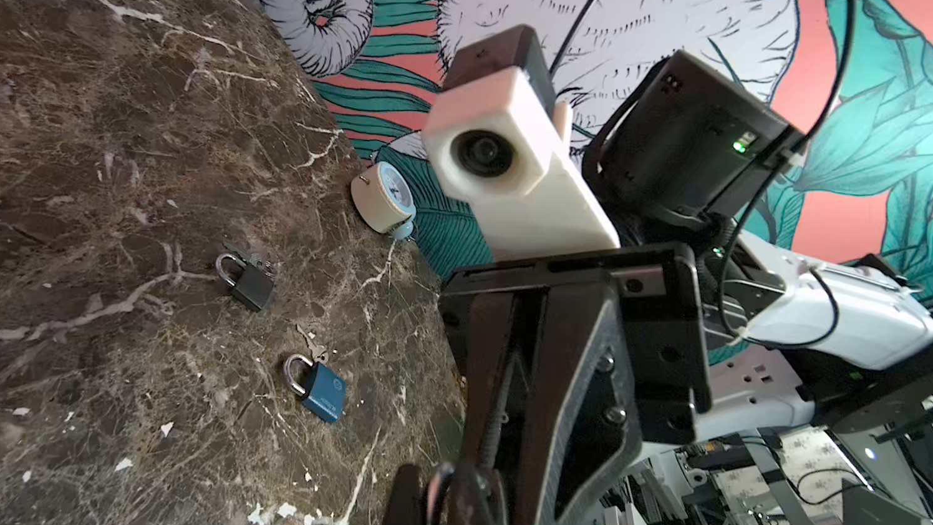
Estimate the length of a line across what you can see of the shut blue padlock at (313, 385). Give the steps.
Physical size ≈ 6.6 cm
Edge pixels: (283, 360), (343, 409)
Size in pixels = √((343 − 283)² + (409 − 360)²) = 77 px
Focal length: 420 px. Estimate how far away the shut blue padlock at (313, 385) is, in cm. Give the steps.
Distance = focal length × physical size ÷ size in pixels = 420 × 6.6 ÷ 77 = 36.0 cm
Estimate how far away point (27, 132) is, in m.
0.271
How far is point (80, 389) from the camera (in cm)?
23.1
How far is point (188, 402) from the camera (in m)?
0.276
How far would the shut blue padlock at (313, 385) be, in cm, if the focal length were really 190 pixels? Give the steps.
Distance = focal length × physical size ÷ size in pixels = 190 × 6.6 ÷ 77 = 16.3 cm
